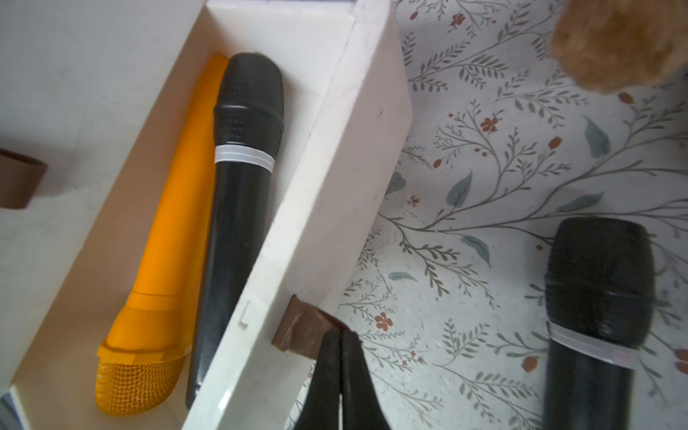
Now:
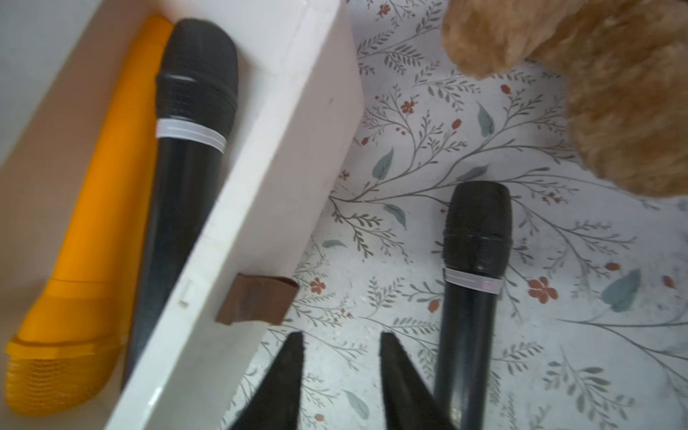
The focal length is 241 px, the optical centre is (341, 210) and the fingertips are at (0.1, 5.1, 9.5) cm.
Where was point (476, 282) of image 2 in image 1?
[601, 350]
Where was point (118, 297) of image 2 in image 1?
[183, 311]
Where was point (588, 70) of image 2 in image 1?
out of view
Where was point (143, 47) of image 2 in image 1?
[206, 84]
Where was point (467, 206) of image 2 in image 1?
[585, 250]
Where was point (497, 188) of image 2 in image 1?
[630, 229]
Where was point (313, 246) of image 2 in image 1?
[378, 277]
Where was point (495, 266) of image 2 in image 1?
[631, 333]
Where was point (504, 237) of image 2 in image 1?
[643, 294]
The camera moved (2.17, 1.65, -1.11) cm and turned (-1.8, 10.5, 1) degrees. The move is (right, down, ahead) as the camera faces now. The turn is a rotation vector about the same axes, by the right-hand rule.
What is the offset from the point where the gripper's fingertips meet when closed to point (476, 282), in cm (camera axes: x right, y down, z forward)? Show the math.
Same point in image 1: (601, 350)
Lens distortion: small
With the camera's turn undone = (601, 350) rotated by (1.8, -10.5, -1) degrees = (519, 316)
Disparity in x = 519 - 476 = 43 px
Pixels from centre = 519 - 341 = 178 px
Depth = (focal length * move right - pixels from centre * move ahead) / disparity = (241 * 2.17 - 178 * (-1.11)) / 43 = (522.97 - (-197.58)) / 43 = 720.55 / 43 = 16.8 cm
Right of the camera: about 9.4 cm
Down from the camera: about 4.7 cm
From the fingertips = (right, down, depth) - fingertips = (9.4, 4.7, 16.8) - (0.1, 5.1, 9.5) = (9.3, -0.4, 7.3) cm
If I closed now, would that point be between the fingertips? no
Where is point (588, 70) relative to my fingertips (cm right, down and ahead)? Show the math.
Same point in image 1: out of view, so can't triangulate
Estimated depth: about 14.2 cm
Right of the camera: about 14.7 cm
Down from the camera: about -7.8 cm
From the fingertips = (right, down, depth) - fingertips = (14.7, -7.8, 14.2) - (0.1, 5.1, 9.5) = (14.6, -12.9, 4.7) cm
If I closed now, would that point be between the fingertips? no
